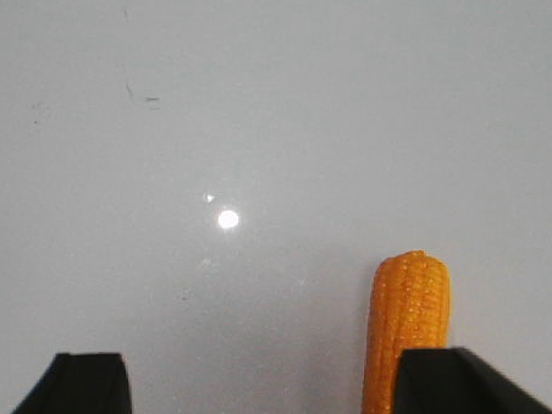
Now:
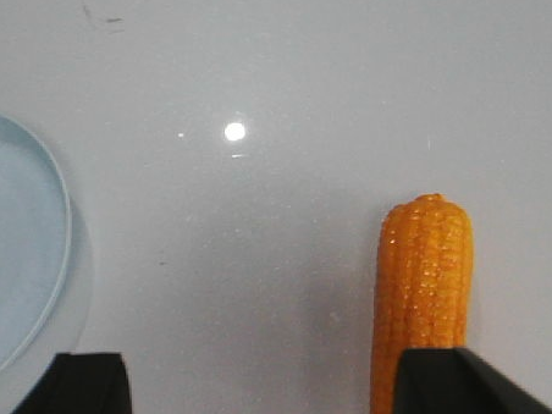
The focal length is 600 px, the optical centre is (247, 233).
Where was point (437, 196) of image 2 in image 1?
[421, 252]
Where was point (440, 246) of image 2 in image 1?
[423, 289]
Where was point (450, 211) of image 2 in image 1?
[431, 263]
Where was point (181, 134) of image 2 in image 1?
[204, 192]
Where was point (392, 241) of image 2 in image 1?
[383, 284]
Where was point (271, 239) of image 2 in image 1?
[278, 282]
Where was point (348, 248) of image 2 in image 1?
[343, 293]
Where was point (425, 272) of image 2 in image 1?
[410, 310]
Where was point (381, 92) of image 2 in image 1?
[374, 168]
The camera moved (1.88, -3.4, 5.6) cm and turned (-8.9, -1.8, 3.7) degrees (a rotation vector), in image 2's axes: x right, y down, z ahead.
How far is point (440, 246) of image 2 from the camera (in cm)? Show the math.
Match in image 1: (423, 289)
Lens distortion: small
Without the rotation = (423, 289) rotated by (8.9, 1.8, -3.7) degrees = (444, 184)
Shift in y = 184 − 246 = -62 px
Pixels from centre = 184 − 233 = -49 px
Depth = (focal length × move down − pixels from centre × move ahead) / shift = (600 × (-3.4) − (-49) × 5.6) / (-62) = (-2040 − (-274.4)) / (-62) = -1765.6 / (-62) = 28.5 cm
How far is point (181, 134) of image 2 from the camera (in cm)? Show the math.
Match in image 1: (204, 192)
Lens distortion: small
Without the rotation = (204, 192) rotated by (8.9, 1.8, -3.7) degrees = (217, 99)
Shift in x = 217 − 181 = 36 px
Pixels from centre = 217 − 247 = -30 px
Depth = (focal length × move right − pixels from centre × move ahead) / shift = (600 × 1.88 − (-30) × 5.6) / 36 = (1128 − (-168)) / 36 = 1296 / 36 = 36.0 cm
